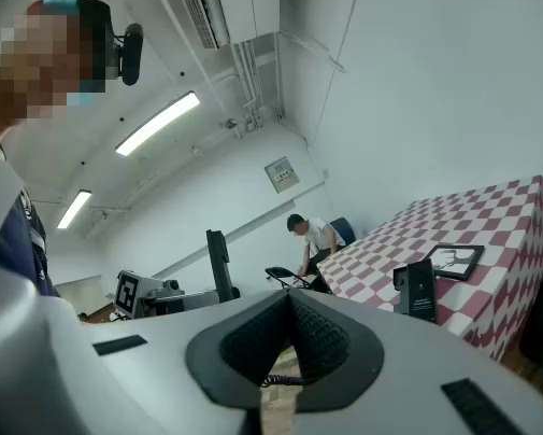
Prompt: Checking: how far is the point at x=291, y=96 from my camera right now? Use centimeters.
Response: approximately 224.3 centimeters

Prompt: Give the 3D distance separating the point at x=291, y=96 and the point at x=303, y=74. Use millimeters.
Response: approximately 730 millimeters

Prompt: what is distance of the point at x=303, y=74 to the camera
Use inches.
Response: approximately 61.1 inches

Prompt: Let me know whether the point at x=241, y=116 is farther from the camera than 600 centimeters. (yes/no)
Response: no

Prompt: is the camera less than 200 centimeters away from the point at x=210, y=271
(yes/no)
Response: no

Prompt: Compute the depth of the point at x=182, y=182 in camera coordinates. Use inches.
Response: approximately 123.3 inches

